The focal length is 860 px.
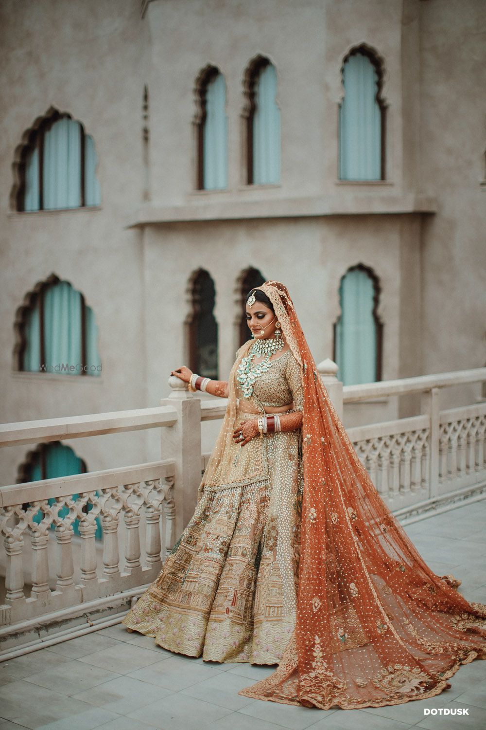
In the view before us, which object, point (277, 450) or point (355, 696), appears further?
point (277, 450)

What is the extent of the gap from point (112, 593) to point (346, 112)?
9.24 m

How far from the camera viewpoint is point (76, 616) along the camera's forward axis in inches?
177

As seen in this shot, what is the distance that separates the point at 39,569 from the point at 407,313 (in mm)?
9011

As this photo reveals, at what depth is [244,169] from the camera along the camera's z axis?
12.7 m

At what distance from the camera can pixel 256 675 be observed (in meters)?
3.89

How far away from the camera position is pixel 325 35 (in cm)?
1176

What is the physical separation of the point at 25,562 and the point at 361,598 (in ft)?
35.2

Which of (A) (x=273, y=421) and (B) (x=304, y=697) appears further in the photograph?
(A) (x=273, y=421)

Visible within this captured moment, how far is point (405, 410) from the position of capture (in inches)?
479

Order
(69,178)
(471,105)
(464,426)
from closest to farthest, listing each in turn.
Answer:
(464,426)
(471,105)
(69,178)

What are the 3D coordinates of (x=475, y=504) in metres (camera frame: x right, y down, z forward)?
(2.06, 1.24, 7.61)

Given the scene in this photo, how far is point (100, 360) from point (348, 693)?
11383 mm

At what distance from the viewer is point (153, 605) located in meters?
4.38

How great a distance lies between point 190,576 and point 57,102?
40.0 feet

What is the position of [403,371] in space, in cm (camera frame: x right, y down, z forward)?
(234, 10, 1247)

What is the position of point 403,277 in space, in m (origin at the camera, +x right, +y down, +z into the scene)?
(2.32, -1.27, 12.40)

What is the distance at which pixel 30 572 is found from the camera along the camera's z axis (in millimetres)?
13391

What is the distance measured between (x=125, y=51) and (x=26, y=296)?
462 centimetres

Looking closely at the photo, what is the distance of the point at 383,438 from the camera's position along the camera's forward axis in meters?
6.86

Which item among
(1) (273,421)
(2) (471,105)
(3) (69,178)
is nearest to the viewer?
(1) (273,421)

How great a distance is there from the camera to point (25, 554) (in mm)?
13898

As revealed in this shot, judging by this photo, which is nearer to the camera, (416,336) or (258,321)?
(258,321)
